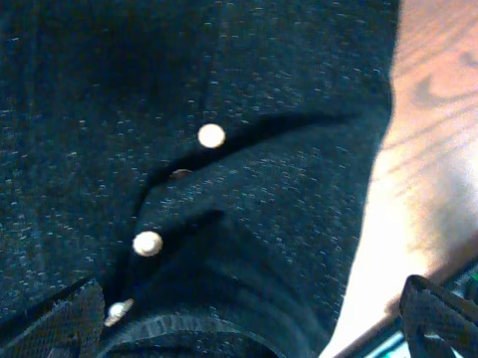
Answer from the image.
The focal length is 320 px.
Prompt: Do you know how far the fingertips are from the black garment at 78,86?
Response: 11.1 in

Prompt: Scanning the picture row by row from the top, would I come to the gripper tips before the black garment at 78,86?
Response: no

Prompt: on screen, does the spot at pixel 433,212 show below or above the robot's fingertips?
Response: above

